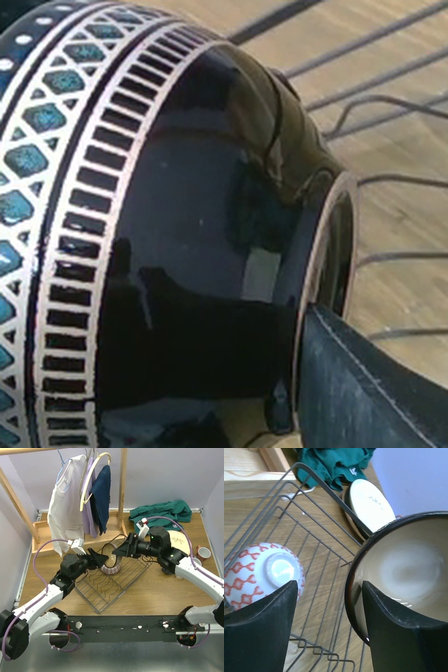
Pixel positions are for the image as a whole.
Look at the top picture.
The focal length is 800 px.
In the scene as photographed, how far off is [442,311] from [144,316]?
0.282 m

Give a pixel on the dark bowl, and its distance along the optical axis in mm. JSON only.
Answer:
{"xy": [95, 273], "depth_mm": 124}

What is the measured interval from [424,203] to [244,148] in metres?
0.273

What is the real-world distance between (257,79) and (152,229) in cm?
4.2

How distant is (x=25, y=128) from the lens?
0.419 ft

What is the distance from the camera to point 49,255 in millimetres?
123

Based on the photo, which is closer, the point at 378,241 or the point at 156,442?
the point at 156,442

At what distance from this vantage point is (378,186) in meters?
0.416

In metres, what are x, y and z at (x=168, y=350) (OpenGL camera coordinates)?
(-0.009, -0.021, -0.129)

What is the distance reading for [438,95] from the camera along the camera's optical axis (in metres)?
0.396

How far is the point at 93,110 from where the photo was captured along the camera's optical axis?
0.130 metres

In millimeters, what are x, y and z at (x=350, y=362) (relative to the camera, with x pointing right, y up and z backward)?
(17, -19, -110)

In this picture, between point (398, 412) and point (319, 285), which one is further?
point (319, 285)

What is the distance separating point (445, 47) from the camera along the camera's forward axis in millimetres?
394

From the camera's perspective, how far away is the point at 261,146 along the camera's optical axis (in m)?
0.143

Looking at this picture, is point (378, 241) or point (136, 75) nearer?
point (136, 75)

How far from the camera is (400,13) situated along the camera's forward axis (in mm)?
419
